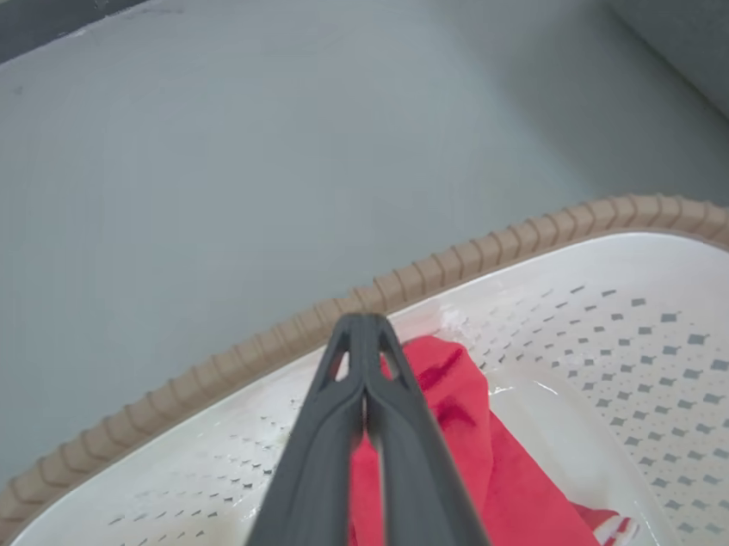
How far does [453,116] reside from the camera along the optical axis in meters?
0.395

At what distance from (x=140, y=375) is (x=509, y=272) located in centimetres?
28.5

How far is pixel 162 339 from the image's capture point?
321mm

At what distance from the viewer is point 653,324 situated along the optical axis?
0.179 m

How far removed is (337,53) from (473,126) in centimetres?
15.5

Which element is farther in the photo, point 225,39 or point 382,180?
point 225,39

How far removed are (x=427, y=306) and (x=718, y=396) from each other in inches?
5.65

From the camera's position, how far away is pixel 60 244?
1.158 ft

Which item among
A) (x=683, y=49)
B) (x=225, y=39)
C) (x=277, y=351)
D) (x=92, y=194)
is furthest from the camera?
(x=225, y=39)

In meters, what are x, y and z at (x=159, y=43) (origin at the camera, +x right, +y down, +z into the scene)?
(-0.207, -0.233, 0.434)

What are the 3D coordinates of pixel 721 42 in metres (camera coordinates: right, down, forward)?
(0.225, -0.146, 0.256)

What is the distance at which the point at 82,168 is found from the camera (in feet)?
1.250

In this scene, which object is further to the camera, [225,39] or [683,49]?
[225,39]

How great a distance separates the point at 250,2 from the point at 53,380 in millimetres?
410

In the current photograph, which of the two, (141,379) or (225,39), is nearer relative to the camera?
(141,379)

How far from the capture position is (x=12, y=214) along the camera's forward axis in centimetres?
36.5

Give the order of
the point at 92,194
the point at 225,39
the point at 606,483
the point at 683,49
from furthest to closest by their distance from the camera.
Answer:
the point at 225,39
the point at 92,194
the point at 683,49
the point at 606,483

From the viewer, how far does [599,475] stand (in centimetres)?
23.2

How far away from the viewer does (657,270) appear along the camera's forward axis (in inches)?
6.22

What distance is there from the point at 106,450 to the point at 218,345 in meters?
0.203

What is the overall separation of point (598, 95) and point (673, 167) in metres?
0.097

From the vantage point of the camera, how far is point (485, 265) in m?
0.137

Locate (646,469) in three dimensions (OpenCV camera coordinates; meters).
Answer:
(0.153, 0.106, 0.214)
